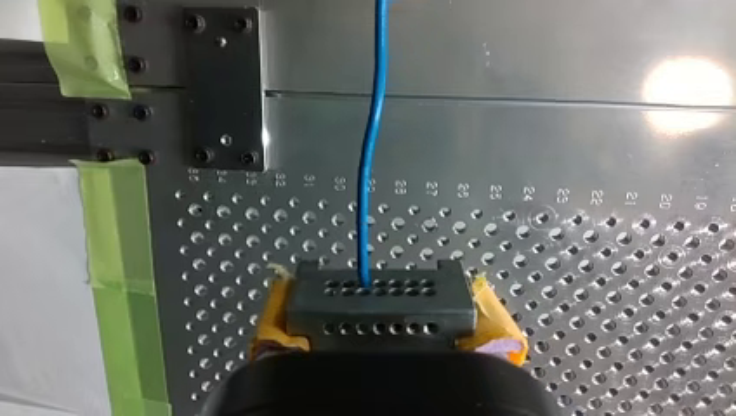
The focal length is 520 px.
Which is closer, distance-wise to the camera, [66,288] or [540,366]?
[540,366]

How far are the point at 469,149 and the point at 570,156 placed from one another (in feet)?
0.196

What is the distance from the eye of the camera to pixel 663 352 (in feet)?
1.125

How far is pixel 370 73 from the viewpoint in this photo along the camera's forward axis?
0.318m

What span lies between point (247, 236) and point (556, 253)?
20.5 cm

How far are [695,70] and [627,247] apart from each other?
4.25 inches

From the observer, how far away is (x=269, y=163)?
344 millimetres

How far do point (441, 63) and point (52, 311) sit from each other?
1.119ft

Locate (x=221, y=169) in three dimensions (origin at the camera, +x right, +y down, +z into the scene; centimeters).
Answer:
(-9.8, -3.5, 34.4)

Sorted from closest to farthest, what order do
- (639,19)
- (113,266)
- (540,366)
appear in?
(639,19)
(540,366)
(113,266)

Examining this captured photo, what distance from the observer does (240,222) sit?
359 mm

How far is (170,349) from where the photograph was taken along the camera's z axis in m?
0.396

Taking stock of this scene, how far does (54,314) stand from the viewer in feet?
1.320

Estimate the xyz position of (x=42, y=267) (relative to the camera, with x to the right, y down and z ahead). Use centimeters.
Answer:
(-24.5, 3.4, 39.2)

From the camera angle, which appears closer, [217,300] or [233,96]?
[233,96]

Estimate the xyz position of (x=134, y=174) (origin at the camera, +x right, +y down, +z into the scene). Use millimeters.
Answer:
(-161, -33, 359)

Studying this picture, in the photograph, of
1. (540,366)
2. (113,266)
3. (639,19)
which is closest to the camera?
(639,19)

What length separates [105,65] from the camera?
336 mm

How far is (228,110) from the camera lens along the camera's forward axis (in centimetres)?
33.3

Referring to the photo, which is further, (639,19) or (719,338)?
(719,338)

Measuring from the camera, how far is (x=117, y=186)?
36.3 cm

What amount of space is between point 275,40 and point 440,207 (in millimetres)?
145

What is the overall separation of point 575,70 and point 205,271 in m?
0.274
